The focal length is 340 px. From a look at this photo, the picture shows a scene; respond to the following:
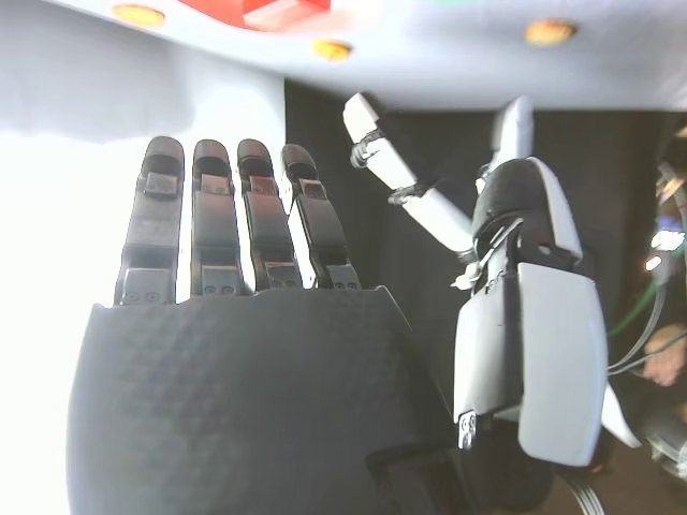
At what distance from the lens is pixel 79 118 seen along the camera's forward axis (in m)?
0.443

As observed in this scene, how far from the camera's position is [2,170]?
381 millimetres

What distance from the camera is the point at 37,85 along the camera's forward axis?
1.303 ft

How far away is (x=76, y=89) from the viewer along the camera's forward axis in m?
0.433

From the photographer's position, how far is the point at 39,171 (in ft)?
1.364
